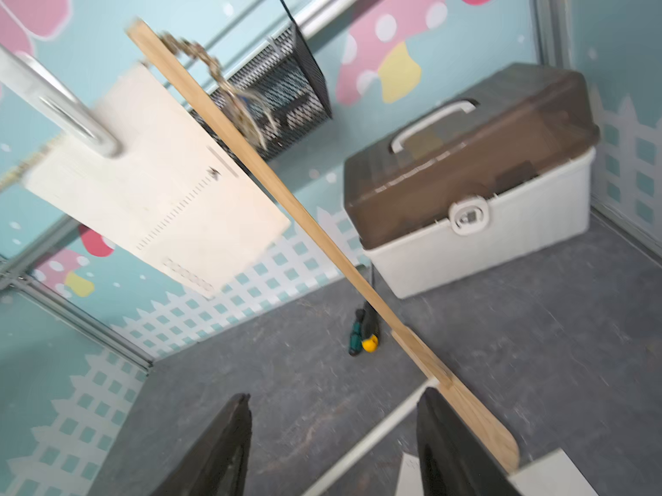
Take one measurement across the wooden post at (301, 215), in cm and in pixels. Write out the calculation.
Actual span ≈ 47.3 cm
Edges: (134, 23), (518, 463)
Span in pixels = √((518 - 134)² + (463 - 23)²) = 584 px
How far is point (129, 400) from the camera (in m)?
0.871
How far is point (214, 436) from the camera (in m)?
0.074
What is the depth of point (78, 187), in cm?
18.6
